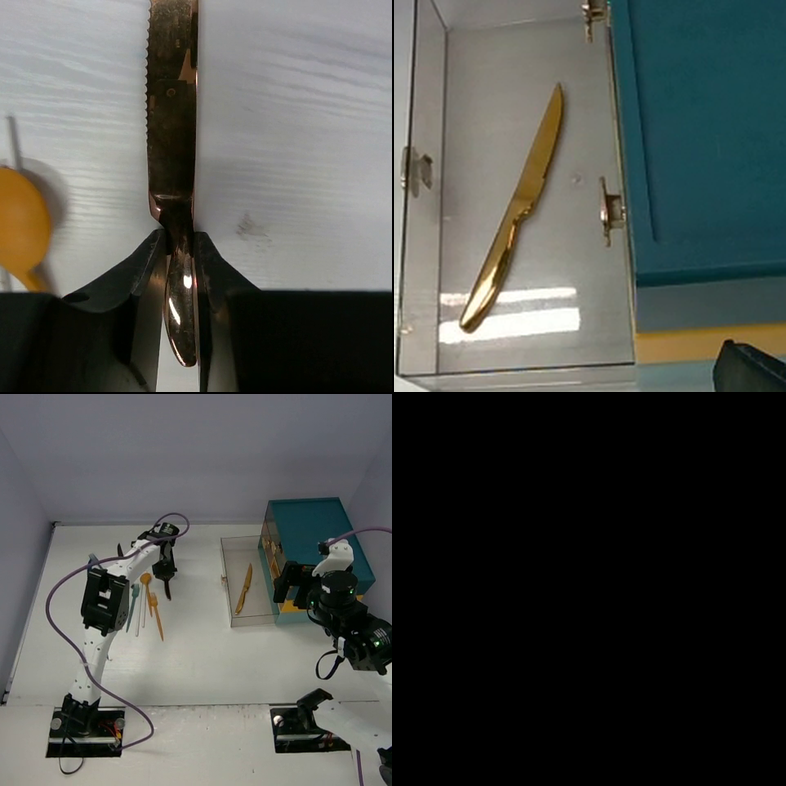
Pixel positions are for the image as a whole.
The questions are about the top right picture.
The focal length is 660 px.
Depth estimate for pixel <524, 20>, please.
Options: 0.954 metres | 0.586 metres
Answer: 0.586 metres
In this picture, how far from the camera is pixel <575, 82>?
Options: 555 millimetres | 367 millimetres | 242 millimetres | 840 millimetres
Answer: 555 millimetres
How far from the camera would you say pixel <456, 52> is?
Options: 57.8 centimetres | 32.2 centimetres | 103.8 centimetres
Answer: 57.8 centimetres
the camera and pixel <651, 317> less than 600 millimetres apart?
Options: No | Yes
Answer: Yes
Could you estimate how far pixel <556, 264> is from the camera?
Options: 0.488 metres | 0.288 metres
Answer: 0.488 metres
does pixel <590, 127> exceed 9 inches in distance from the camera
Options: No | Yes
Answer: Yes
